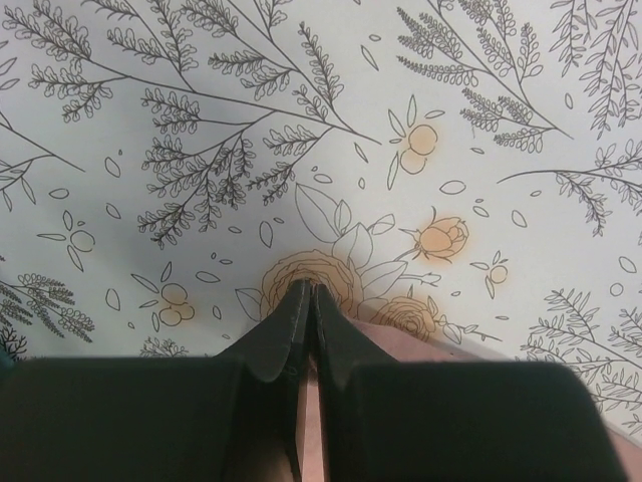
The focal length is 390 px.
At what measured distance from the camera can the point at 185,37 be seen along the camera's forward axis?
0.400 feet

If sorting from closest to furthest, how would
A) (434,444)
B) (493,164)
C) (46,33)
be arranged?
1. (434,444)
2. (46,33)
3. (493,164)

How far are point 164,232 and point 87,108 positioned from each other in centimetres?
4.6

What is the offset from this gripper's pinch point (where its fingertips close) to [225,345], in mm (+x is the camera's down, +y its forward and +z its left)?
(22, 7, 34)

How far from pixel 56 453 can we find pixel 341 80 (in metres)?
0.13

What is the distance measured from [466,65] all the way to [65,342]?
7.01 inches

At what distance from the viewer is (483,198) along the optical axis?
147 millimetres

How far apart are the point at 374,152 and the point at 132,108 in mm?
82

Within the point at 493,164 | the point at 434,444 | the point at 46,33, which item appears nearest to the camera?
the point at 434,444

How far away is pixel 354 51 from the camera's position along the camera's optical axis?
0.418 ft

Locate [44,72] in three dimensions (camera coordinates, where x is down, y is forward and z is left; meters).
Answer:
(-0.054, 0.121, 0.084)

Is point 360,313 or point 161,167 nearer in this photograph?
point 161,167

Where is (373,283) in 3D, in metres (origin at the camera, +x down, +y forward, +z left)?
(0.015, 0.154, -0.024)

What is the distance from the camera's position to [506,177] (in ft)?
0.48

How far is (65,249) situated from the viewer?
13.9cm

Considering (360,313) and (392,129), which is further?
(360,313)

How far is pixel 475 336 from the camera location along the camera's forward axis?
166 mm

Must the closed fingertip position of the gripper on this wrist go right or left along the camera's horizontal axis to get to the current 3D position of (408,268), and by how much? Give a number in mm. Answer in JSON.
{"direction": "right", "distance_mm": 39}

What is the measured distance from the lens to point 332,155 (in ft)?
0.45

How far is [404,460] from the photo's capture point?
0.03 metres

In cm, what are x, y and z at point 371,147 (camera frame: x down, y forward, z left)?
(-3.4, 13.7, -2.0)

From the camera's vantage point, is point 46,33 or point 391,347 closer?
point 46,33

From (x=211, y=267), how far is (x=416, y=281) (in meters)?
0.08

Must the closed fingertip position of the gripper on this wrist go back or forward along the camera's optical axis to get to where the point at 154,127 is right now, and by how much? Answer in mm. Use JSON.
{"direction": "back", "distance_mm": 20}

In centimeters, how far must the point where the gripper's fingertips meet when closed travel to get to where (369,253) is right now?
2.7

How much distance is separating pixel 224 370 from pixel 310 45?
11.9 centimetres

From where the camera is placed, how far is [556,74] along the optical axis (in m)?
0.14
